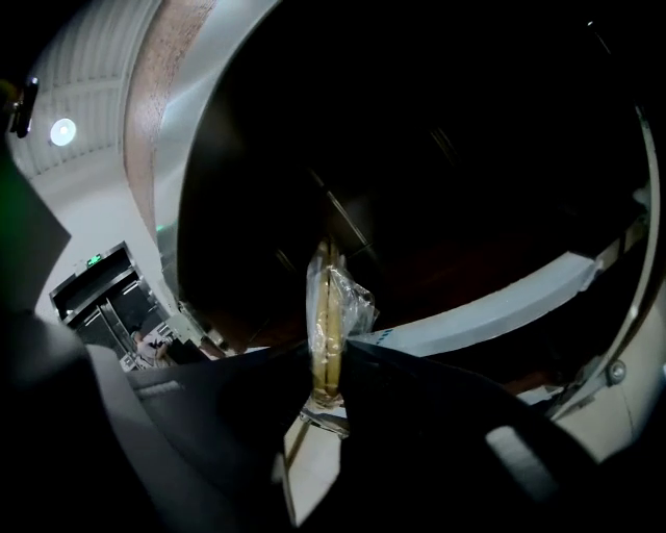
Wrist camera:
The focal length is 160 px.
Query: From where this photo was taken, how far away is the spot at (355, 249)? (Unit: centimetres)
Result: around 54.1 cm
Query: Could you work out the distance between the spot at (240, 339) and the spot at (355, 249)? (Unit: centimetres)
Result: around 48.4 cm
Query: depth from camera for the spot at (240, 339)
(Unit: centimetres)
Result: around 43.0 cm
